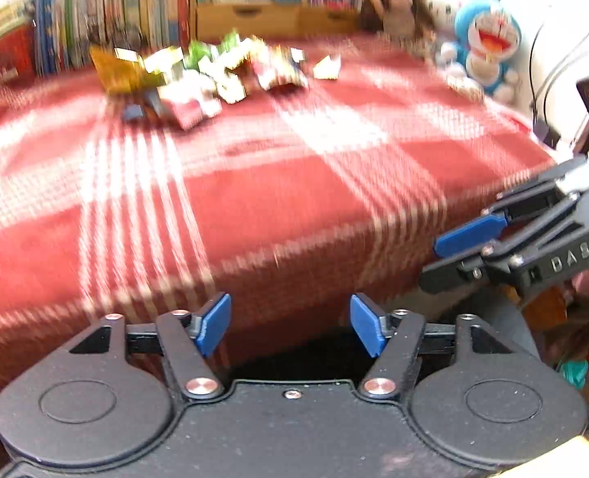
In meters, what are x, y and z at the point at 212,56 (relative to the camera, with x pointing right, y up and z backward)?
(-0.113, 0.248, -0.351)

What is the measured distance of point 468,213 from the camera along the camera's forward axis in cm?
27.6

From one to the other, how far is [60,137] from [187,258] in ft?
0.798

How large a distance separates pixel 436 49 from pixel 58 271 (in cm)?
85.1

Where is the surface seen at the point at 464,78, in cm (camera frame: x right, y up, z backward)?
(38.5, 35.5, -53.3)

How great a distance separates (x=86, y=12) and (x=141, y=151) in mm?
518

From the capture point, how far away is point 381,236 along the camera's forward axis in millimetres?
231

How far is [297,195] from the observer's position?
9.06 inches

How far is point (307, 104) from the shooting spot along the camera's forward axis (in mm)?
340

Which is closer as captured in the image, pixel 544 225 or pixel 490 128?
pixel 544 225

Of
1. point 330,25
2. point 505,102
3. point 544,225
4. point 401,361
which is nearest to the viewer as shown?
point 401,361

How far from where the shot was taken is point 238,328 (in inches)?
8.98

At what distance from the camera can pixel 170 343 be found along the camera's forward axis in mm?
79

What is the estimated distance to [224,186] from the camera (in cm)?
22.7

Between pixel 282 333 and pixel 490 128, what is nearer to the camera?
pixel 282 333

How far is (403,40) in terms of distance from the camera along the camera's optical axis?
0.626 meters

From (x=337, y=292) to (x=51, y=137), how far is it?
1.167 ft

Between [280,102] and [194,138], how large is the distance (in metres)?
0.126

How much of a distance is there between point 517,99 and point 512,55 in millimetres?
117

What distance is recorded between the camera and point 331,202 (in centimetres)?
22.9

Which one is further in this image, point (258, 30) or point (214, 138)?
point (258, 30)

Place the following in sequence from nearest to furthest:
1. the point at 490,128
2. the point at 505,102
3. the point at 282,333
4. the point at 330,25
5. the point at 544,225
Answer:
the point at 544,225 < the point at 282,333 < the point at 490,128 < the point at 505,102 < the point at 330,25

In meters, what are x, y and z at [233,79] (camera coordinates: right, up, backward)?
(-0.076, 0.196, -0.333)
